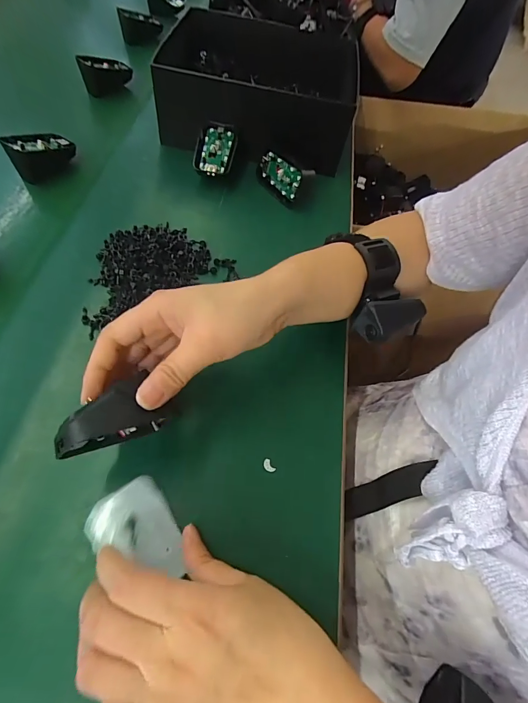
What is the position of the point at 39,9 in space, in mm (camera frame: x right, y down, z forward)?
(-518, -791, 826)

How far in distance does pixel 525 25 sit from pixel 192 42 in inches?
95.37

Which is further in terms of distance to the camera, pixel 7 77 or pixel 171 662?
pixel 7 77

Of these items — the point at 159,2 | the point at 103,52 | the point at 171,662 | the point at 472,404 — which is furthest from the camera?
the point at 103,52

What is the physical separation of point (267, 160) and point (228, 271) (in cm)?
15.9

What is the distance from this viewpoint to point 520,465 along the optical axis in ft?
0.602

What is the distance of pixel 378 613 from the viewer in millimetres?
271

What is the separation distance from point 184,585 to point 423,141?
3.032ft

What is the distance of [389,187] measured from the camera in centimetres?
76.5

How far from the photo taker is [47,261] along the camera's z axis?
0.357 m

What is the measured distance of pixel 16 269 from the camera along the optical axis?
0.351 m

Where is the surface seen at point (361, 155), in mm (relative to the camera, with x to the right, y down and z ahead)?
(225, -453, 824)

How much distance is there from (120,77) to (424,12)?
1.670 feet

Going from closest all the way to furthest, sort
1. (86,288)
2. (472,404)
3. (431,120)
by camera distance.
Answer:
1. (472,404)
2. (86,288)
3. (431,120)

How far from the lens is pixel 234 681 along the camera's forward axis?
16.5 cm

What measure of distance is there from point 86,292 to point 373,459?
0.301 m

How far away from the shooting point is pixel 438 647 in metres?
0.243

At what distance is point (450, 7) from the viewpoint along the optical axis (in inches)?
22.99

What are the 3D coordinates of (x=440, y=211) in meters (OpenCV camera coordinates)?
(0.145, -0.115, 0.293)

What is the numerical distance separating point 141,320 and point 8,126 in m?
1.215

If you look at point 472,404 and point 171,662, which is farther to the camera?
point 472,404

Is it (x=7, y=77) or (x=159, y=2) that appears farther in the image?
(x=7, y=77)

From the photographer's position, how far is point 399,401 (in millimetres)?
352
